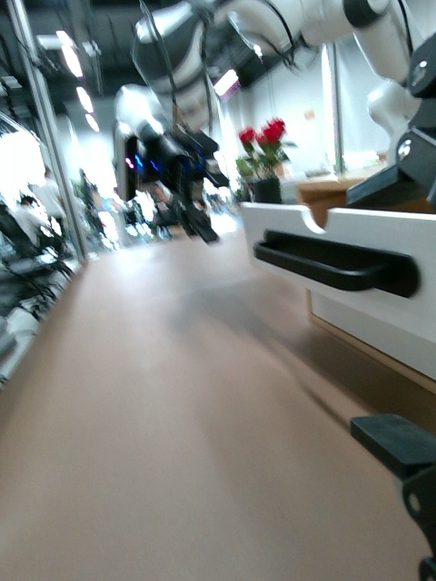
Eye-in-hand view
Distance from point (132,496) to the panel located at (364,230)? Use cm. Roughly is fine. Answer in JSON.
{"result_cm": 28}
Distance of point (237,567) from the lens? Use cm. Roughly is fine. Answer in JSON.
{"result_cm": 22}
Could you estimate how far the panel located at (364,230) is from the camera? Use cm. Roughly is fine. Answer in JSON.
{"result_cm": 25}
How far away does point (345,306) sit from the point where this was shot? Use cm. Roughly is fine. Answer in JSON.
{"result_cm": 46}
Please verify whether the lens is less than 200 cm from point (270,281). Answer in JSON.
{"result": true}
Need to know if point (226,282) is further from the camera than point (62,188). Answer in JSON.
{"result": false}
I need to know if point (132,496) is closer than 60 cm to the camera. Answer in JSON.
{"result": true}
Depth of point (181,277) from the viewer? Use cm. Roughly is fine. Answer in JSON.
{"result_cm": 94}
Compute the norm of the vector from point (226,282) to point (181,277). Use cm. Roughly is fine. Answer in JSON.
{"result_cm": 16}
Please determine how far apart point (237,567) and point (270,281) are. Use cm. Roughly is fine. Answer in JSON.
{"result_cm": 60}
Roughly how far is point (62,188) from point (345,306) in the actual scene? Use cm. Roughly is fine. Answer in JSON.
{"result_cm": 123}
